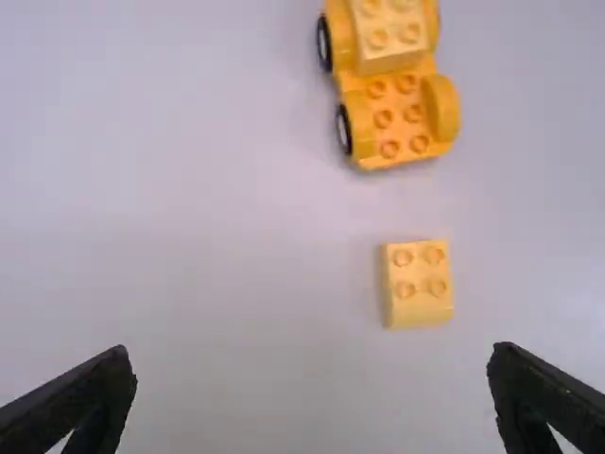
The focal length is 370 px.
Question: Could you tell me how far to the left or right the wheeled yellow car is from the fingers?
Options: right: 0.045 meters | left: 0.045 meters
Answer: right: 0.045 meters

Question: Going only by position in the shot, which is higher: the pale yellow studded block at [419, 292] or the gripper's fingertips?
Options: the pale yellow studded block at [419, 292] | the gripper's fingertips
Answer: the pale yellow studded block at [419, 292]

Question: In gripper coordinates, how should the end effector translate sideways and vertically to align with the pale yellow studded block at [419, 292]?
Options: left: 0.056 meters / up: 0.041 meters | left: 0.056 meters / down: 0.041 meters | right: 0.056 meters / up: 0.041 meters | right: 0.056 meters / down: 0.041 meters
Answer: right: 0.056 meters / down: 0.041 meters

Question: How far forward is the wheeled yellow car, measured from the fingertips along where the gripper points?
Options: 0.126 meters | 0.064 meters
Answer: 0.126 meters

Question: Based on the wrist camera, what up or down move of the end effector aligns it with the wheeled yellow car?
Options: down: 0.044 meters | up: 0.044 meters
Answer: up: 0.044 meters

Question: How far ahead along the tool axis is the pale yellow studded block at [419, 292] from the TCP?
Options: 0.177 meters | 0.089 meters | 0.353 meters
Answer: 0.089 meters

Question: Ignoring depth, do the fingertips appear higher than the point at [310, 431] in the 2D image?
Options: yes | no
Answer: yes

